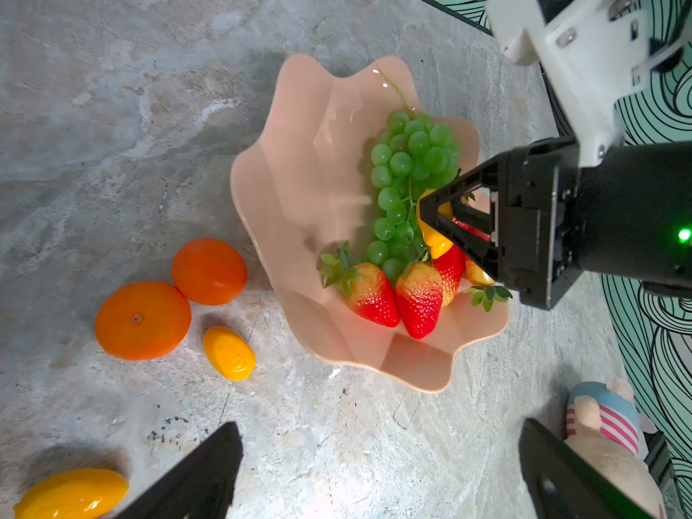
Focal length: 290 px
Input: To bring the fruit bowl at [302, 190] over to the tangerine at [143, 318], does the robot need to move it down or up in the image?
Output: down
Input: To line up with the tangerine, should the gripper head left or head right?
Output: left
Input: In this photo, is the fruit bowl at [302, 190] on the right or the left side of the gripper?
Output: left
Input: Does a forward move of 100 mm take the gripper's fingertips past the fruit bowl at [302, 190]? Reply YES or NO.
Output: NO
